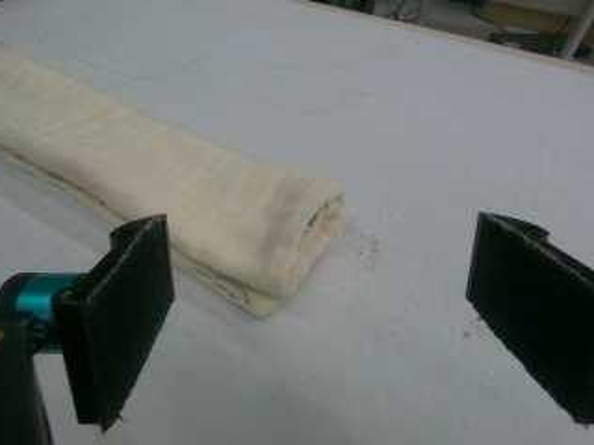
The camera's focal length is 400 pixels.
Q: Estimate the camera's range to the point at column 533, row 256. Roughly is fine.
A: 3 inches
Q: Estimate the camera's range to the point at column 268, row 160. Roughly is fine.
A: 10 inches
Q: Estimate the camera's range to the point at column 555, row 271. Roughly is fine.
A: 3 inches
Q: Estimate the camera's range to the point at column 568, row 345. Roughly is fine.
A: 3 inches
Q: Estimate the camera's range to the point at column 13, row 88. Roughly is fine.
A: 10 inches
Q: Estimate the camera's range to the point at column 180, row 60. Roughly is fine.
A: 13 inches
